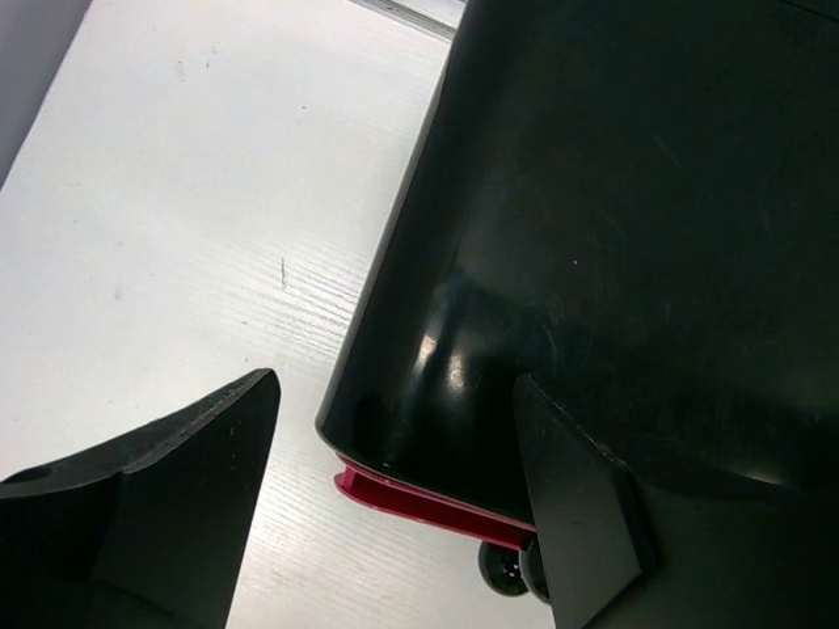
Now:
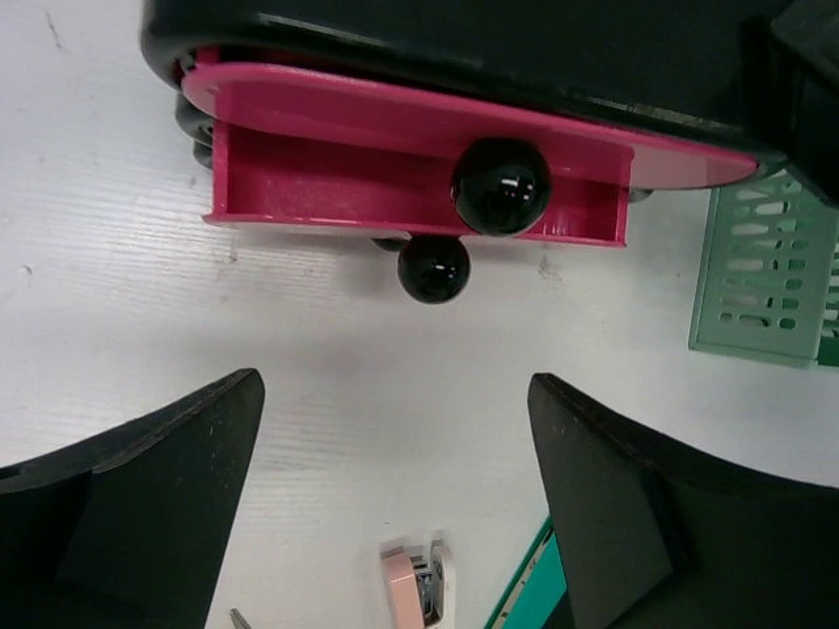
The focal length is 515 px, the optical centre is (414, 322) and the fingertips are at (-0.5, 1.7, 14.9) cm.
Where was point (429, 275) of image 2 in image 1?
[502, 578]
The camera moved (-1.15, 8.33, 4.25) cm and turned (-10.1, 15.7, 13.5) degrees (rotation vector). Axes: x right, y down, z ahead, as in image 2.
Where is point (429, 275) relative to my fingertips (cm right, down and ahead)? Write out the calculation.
In image 1: (502, 578)
Lens distortion: small
Corrected for the turn = (502, 578) rotated by (10.1, -15.7, -13.5) degrees = (402, 460)
Shift in y = 460 − 275 = 185 px
Pixels from centre = 460 − 322 = 138 px
Depth = (focal length × move down − pixels from centre × move ahead) / shift = (515 × 8.33 − 138 × 4.25) / 185 = (4289.95 − 586.5) / 185 = 3703.45 / 185 = 20.0 cm
Right of the camera = (x − centre x) × depth / focal length = (429 − 414) × 20.0 / 515 = 0.6 cm
Down from the camera = (y − centre y) × depth / focal length = (275 − 322) × 20.0 / 515 = -1.8 cm
Offset = (right, down, depth) − fingertips = (0.6, -1.8, 20.0) − (-0.5, 1.7, 14.9) = (1.1, -3.5, 5.1) cm
Would the fingertips close on that exact spot? no
